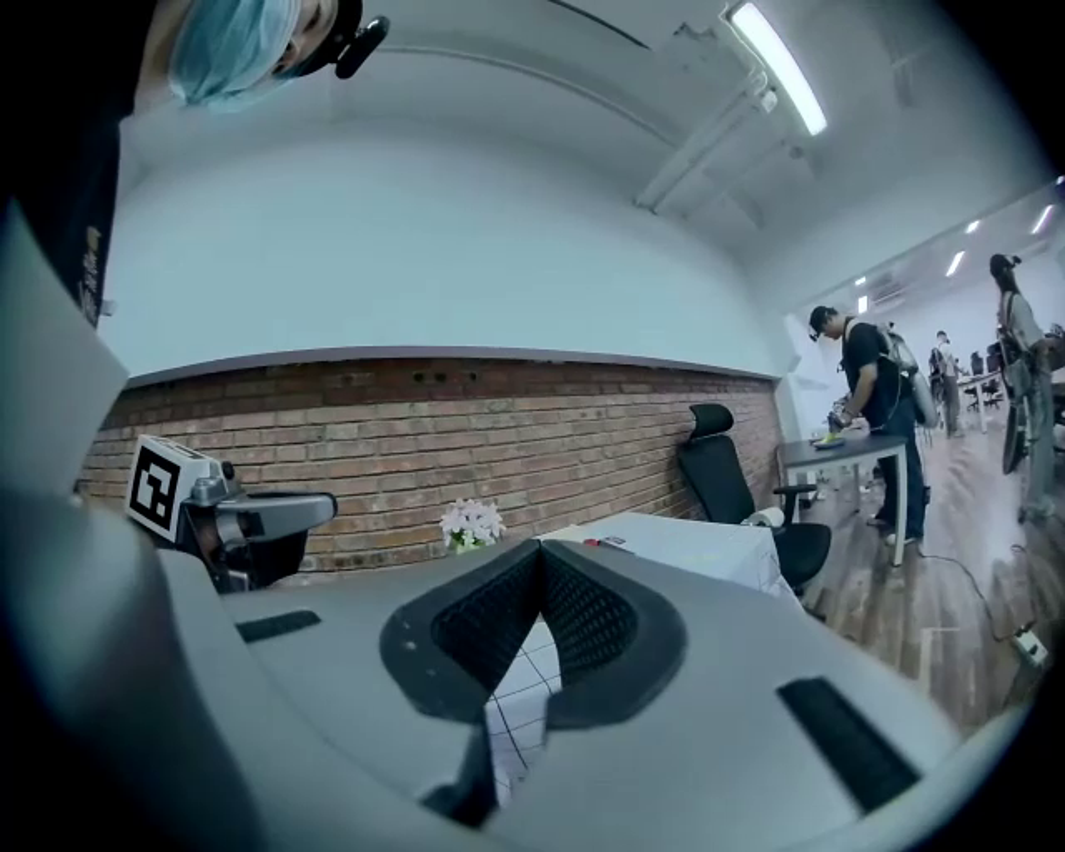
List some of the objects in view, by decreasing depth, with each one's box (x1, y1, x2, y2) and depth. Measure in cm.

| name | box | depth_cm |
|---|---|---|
| black office chair | [677, 404, 832, 592] | 119.1 |
| white flower bouquet | [439, 499, 506, 552] | 63.7 |

